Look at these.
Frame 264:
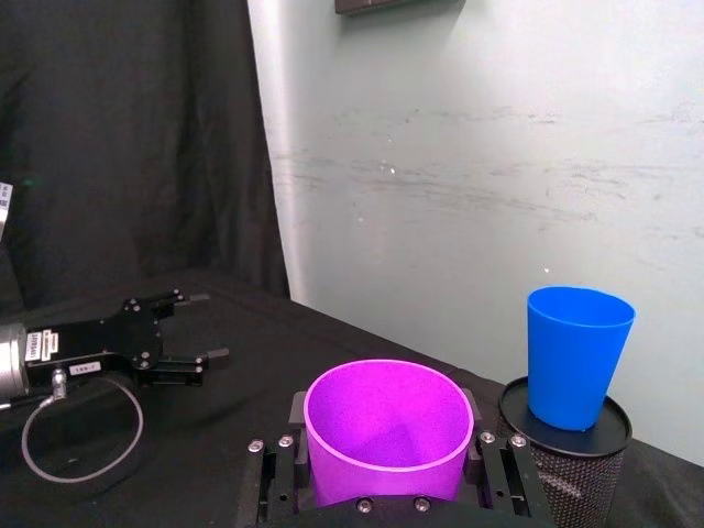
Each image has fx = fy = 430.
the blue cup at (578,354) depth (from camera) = 26 centimetres
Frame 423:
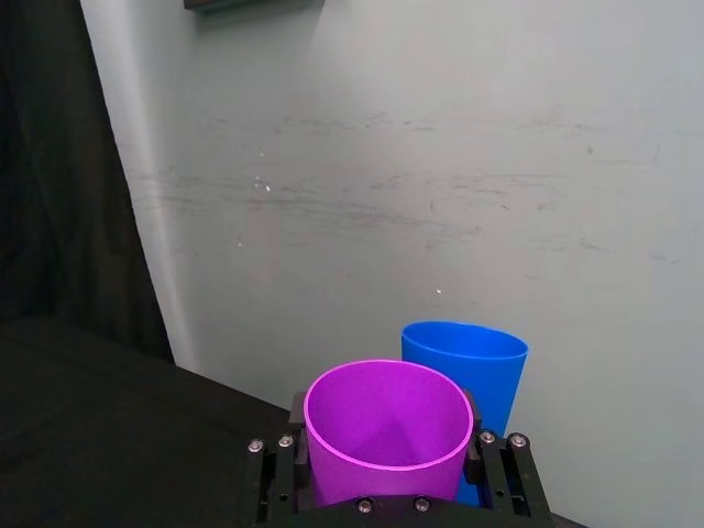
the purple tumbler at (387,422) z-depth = 17 centimetres
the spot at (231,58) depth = 72 centimetres
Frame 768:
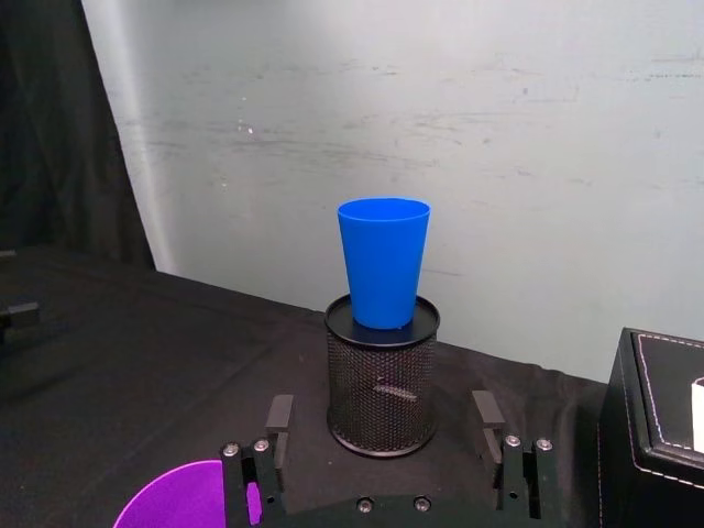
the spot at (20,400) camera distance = 38 centimetres
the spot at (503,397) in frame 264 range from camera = 32 centimetres
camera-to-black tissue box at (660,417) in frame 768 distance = 21 centimetres
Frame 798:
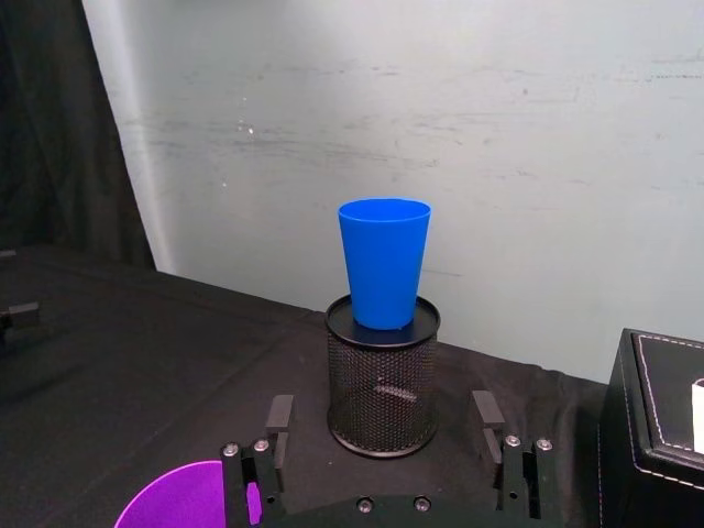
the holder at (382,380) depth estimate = 29 centimetres
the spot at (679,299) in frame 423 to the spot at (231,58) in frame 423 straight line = 73 centimetres
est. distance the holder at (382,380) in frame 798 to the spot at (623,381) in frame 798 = 15 centimetres
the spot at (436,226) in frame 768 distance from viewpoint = 74 centimetres
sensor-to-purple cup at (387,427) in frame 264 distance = 17 centimetres
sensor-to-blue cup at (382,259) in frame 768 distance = 27 centimetres
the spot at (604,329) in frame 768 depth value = 67 centimetres
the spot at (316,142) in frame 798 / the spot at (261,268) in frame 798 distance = 32 centimetres
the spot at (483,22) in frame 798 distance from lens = 60 centimetres
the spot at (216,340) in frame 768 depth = 47 centimetres
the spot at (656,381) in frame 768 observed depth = 24 centimetres
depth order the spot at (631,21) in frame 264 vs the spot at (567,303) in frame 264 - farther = The spot at (631,21) in frame 264
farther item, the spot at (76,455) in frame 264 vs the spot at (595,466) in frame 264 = The spot at (76,455) in frame 264
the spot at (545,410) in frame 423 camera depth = 63 centimetres
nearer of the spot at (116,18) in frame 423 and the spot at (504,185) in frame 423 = The spot at (504,185) in frame 423
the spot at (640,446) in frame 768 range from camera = 20 centimetres
